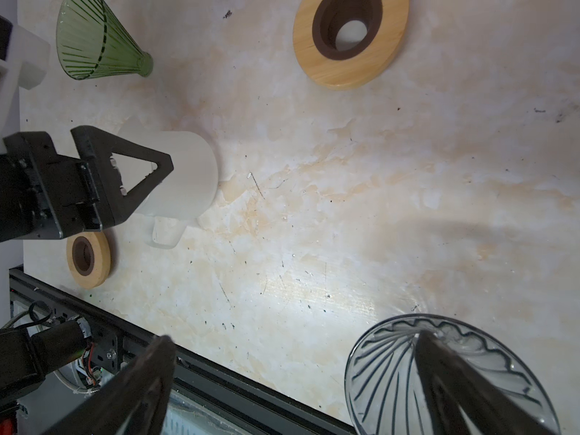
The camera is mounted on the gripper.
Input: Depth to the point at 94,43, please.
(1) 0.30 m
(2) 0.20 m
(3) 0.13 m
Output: 1
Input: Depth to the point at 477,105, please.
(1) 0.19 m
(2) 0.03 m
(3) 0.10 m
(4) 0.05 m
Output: 1
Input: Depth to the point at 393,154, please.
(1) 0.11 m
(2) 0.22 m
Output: 2
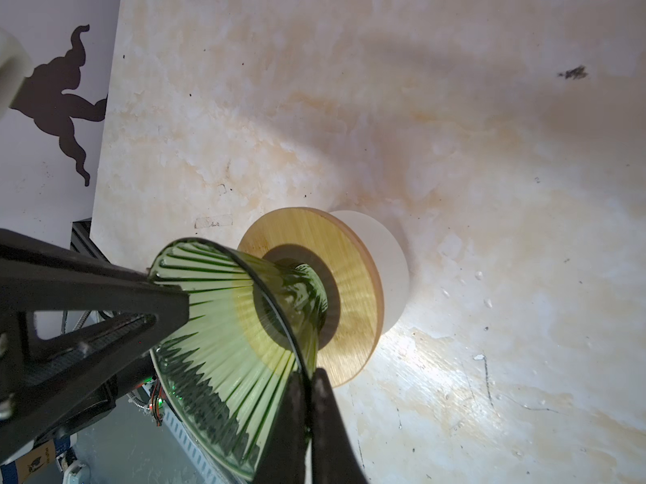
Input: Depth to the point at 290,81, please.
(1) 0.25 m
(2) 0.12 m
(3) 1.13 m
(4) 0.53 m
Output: 1
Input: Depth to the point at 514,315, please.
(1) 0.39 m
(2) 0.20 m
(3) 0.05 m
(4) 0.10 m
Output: 2
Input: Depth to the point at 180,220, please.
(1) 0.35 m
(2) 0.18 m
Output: 1
